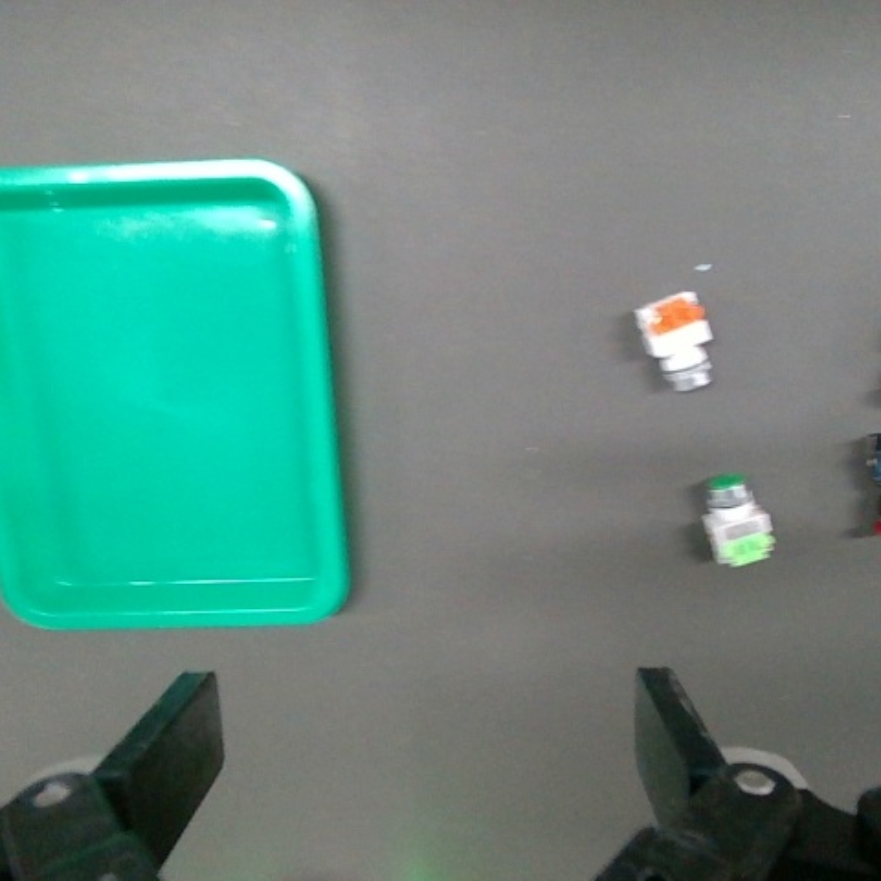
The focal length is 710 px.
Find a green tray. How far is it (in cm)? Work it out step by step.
Location: (133, 320)
Endpoints: (113, 166), (150, 627)
Size in pixels = sqrt((150 - 113)**2 + (627 - 166)**2) = 462 px
Actual size ~ 33.1 cm
Distance from the camera = focal length * actual size / size in pixels = 710 * 33.1 / 462 = 50.9 cm
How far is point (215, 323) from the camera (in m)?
0.510
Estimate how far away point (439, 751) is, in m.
0.596
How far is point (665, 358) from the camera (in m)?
0.493
